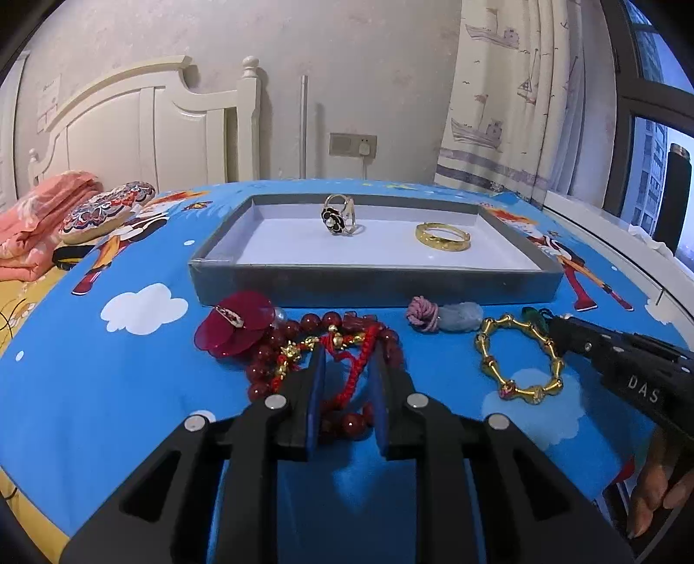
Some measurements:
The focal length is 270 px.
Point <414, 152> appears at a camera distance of 36.9in.
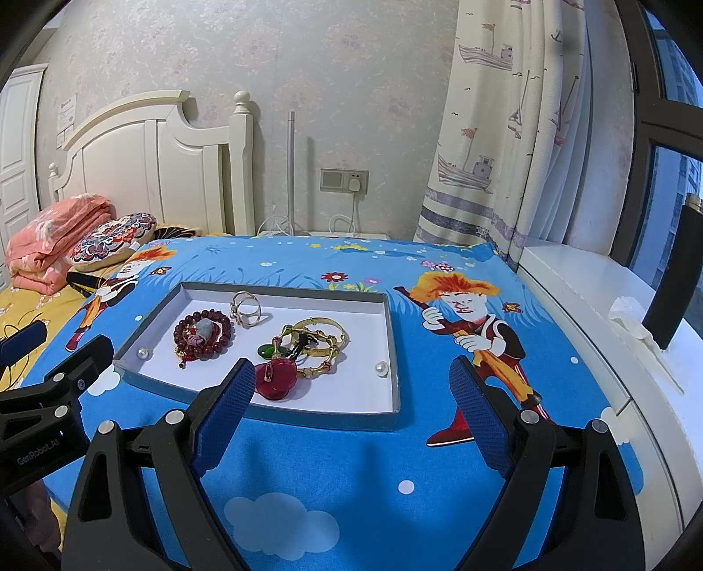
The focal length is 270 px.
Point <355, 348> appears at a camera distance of 11.5in.
